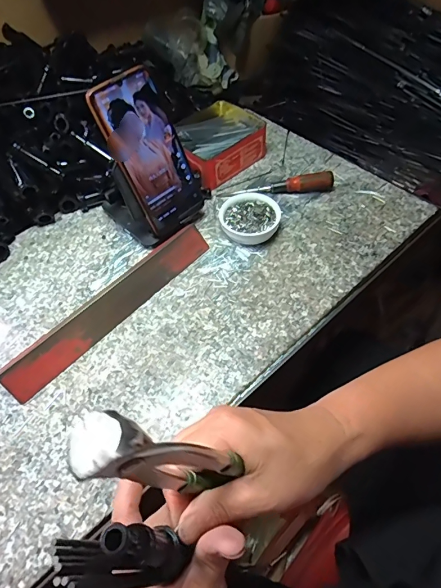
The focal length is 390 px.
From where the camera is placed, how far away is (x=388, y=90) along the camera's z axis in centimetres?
58.0

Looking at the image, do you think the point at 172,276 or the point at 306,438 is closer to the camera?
the point at 306,438

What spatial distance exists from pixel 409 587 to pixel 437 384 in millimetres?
138

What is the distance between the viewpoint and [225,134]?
57.7cm

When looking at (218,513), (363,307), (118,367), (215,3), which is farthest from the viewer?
(363,307)

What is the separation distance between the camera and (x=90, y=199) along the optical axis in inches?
20.66

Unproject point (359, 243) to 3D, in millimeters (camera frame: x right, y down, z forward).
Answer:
(169, -62, 476)

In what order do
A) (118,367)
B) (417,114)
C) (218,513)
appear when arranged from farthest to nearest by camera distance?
(417,114)
(118,367)
(218,513)

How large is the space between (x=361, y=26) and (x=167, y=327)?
1.854 ft

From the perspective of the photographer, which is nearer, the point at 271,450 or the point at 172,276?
the point at 271,450

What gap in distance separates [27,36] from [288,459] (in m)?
0.70

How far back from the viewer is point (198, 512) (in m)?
0.23

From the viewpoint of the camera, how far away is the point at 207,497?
0.23 metres

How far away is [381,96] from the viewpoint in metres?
0.59

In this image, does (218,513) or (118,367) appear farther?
(118,367)

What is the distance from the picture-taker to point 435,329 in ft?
2.92

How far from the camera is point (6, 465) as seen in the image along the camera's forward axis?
1.127 ft

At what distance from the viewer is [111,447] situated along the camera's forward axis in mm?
347

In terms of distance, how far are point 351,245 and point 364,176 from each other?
135mm

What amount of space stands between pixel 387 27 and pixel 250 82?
236mm

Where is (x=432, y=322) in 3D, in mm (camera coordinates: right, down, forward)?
(478, 65, 884)

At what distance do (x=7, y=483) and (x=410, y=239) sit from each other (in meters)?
0.50

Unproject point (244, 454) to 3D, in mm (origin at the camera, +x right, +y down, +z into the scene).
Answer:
(14, 95, 231)
